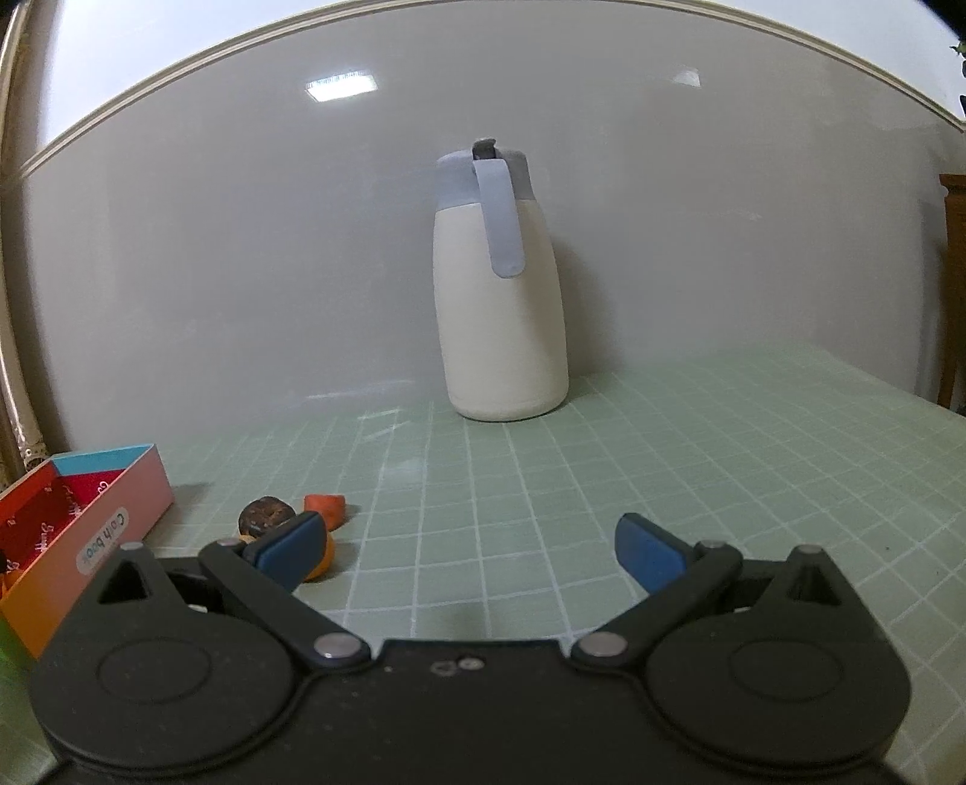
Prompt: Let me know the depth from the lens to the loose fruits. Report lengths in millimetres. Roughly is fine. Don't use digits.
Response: Two hundred seventy-three millimetres

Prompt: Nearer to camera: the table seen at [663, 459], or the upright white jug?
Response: The table

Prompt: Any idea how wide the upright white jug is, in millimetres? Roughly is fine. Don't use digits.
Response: One hundred twenty-two millimetres

